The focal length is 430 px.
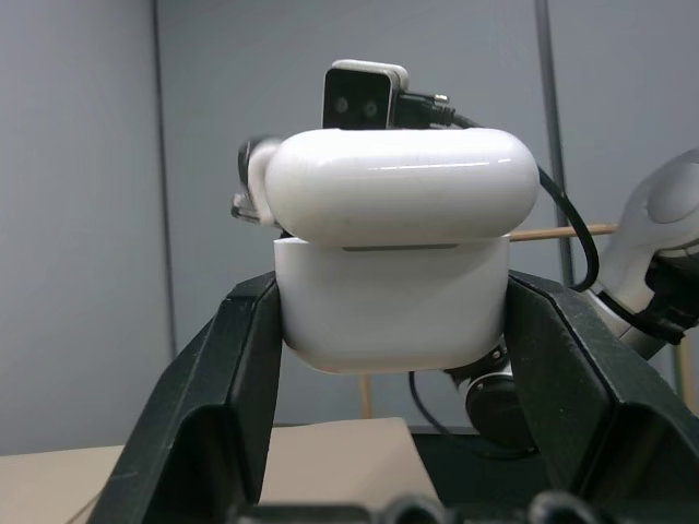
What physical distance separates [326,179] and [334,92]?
18.1 cm

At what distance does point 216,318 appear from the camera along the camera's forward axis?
0.077m

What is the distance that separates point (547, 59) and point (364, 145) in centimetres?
125.0

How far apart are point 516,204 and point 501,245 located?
0.013m

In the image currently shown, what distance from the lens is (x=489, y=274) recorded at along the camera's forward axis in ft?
0.285

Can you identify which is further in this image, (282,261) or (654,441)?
(282,261)

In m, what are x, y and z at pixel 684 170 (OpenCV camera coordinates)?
(0.211, -0.060, 0.266)

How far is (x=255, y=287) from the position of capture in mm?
91

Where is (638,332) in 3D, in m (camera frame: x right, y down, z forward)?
(0.197, 0.046, 0.289)

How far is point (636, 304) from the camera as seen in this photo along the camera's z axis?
0.287 meters

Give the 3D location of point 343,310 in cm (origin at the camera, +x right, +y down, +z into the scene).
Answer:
(-0.1, 0.9, 8.9)

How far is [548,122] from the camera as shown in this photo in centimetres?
110.2

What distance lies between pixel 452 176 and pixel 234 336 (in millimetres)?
46

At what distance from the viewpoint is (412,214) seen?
77mm

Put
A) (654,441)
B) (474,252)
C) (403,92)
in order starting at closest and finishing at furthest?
1. (654,441)
2. (474,252)
3. (403,92)

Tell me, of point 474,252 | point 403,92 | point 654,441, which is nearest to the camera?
point 654,441

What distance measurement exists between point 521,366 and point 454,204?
3.8 cm

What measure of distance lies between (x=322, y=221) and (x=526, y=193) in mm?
36

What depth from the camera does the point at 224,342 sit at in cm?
7.0

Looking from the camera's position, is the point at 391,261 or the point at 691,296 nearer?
the point at 391,261

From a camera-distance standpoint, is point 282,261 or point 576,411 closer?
point 576,411

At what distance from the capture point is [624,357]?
0.206 feet

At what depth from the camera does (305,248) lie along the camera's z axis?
0.087 meters
